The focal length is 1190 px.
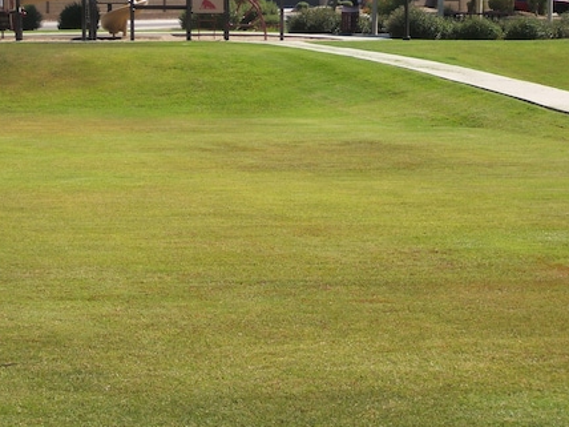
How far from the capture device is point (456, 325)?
862 cm

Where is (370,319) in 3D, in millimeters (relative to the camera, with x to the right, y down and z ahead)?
(623, 773, 8709)

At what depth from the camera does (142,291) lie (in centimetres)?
932

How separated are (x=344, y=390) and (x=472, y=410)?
2.59ft

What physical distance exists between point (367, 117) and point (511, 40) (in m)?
17.0

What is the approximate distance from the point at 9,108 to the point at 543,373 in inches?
774

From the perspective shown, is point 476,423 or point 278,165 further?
point 278,165

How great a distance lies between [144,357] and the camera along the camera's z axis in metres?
7.85

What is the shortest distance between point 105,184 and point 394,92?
1294cm

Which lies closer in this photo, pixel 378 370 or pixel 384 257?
pixel 378 370

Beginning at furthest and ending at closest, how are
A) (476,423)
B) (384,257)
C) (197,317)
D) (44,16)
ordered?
(44,16) → (384,257) → (197,317) → (476,423)

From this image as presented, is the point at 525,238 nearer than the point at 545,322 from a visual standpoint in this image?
No

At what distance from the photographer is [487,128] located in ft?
72.1

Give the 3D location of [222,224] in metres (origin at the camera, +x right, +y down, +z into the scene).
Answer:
(-0.62, 0.11, 11.93)

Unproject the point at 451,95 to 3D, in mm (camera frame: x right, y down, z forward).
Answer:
(3523, -2502, 25183)

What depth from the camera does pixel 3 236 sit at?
11.2 meters

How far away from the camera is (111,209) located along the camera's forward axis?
1267cm

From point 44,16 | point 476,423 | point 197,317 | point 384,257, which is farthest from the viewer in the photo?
point 44,16

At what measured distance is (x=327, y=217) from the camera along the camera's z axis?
12345 millimetres

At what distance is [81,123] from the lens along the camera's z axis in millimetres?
22880

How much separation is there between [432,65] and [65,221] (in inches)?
766

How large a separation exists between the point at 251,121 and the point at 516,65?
35.6 feet

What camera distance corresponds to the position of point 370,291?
9441 mm
